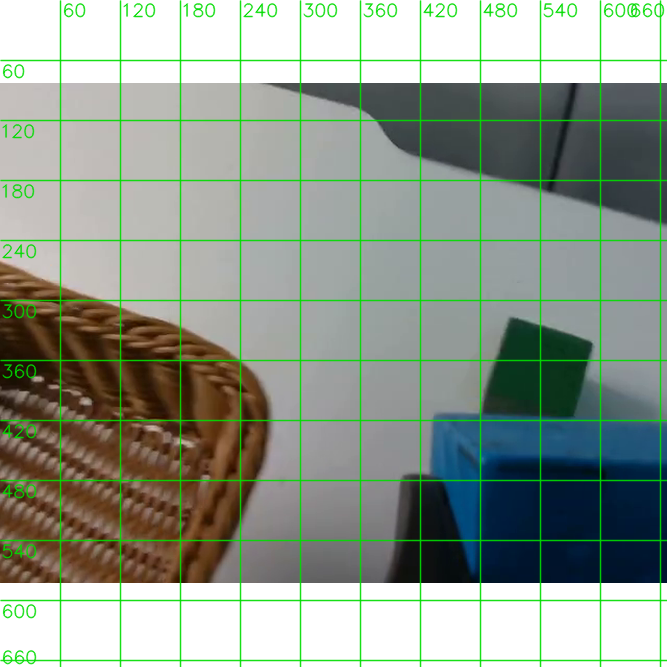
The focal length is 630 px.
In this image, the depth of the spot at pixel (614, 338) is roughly 0.417 metres.
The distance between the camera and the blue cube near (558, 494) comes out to 0.101 metres.
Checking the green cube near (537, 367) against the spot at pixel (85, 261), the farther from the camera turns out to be the spot at pixel (85, 261).
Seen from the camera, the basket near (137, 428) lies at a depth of 0.410 metres.
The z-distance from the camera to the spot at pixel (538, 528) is 0.100 metres.
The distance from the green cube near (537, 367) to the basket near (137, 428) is 0.250 metres.
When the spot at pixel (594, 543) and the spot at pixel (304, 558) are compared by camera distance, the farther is the spot at pixel (304, 558).
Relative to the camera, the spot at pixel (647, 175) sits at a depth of 0.524 metres.
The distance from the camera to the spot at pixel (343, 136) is 0.511 metres.
